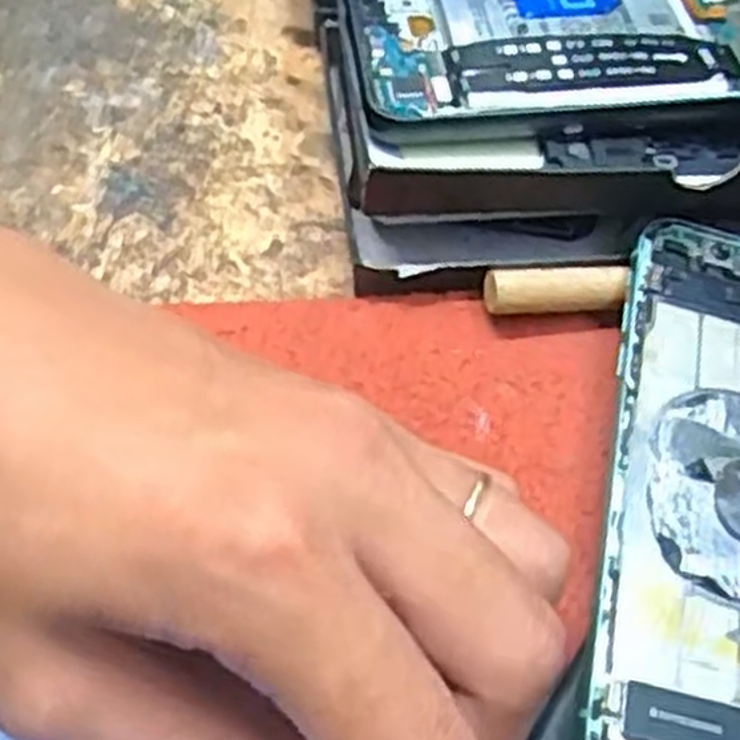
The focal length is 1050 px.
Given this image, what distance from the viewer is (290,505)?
0.565 feet

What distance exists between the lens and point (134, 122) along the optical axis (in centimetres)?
32.0

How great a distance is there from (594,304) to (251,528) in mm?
142

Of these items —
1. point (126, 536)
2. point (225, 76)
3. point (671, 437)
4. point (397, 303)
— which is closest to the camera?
point (126, 536)

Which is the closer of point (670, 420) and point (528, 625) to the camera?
point (528, 625)

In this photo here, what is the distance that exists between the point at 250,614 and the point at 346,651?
0.053 feet

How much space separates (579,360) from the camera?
0.914 feet

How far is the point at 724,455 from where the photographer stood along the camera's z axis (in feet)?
0.833

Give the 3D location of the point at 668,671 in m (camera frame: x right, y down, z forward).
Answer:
(0.064, 0.064, 0.225)

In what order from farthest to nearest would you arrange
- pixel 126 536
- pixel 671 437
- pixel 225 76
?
1. pixel 225 76
2. pixel 671 437
3. pixel 126 536

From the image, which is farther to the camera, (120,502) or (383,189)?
(383,189)

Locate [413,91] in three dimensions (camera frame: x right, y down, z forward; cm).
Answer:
(1.2, -7.8, 29.0)

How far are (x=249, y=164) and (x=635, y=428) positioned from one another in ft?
0.462

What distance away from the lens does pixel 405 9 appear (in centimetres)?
32.1

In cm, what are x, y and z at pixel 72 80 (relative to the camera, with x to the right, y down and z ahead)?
(-9.1, -8.9, 32.7)

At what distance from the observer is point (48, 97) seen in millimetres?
322

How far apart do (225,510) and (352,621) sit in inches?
1.06

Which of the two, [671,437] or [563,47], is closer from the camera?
[671,437]

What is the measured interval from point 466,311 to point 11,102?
5.98 inches

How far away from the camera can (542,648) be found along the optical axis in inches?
7.38

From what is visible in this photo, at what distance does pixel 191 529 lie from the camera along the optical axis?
17.2cm

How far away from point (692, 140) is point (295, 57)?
0.432ft

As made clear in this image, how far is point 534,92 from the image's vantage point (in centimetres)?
28.4
